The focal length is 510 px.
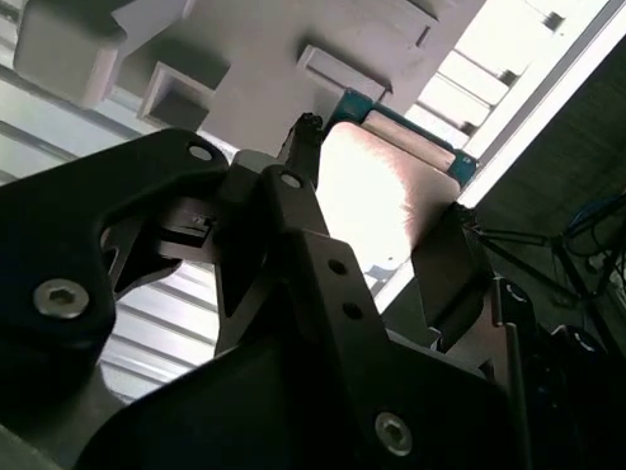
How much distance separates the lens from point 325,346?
0.07m

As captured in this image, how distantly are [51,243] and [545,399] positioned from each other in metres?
0.08

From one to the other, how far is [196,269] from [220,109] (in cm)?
14.3

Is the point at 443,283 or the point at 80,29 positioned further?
the point at 80,29

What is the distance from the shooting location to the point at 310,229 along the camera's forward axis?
0.315ft

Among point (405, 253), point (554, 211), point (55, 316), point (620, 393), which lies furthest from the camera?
point (554, 211)

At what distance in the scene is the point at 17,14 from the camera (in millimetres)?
303

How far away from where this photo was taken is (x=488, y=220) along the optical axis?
1336mm

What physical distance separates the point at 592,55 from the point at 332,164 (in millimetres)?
239

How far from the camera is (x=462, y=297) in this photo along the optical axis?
127 millimetres

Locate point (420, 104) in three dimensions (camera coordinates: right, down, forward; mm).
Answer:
(69, -83, 317)

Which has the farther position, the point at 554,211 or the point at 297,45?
the point at 554,211

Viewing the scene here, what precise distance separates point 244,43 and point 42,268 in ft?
0.84

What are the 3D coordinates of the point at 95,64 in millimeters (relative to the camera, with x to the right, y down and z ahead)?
(-71, -56, 167)

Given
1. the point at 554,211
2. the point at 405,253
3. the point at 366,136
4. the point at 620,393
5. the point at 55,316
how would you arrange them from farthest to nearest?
the point at 554,211, the point at 405,253, the point at 366,136, the point at 620,393, the point at 55,316

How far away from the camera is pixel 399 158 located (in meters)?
0.14

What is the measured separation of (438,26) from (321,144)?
185mm

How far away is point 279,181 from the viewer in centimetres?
10.7

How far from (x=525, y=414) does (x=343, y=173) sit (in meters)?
0.08

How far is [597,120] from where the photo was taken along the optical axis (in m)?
1.15

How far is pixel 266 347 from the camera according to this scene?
7.7cm

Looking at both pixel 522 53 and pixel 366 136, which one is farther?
pixel 522 53

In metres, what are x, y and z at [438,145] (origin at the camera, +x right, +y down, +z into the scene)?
(0.035, -0.025, 0.136)
